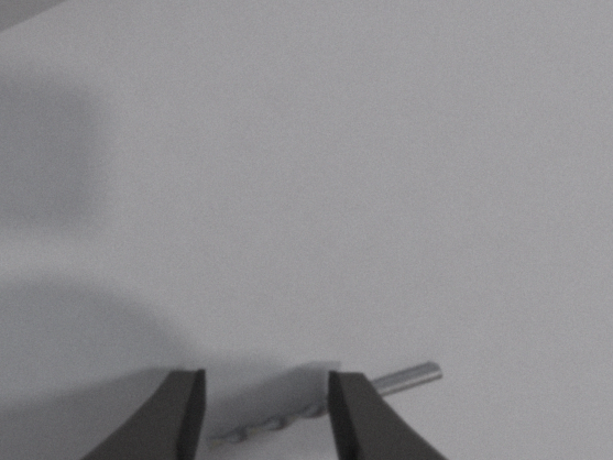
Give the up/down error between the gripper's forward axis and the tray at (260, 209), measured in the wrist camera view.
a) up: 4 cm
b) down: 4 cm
a
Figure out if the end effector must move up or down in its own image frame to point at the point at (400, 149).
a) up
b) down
a
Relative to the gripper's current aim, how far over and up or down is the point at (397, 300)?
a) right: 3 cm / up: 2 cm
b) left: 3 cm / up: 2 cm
a
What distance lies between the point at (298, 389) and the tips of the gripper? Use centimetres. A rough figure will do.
1 cm.
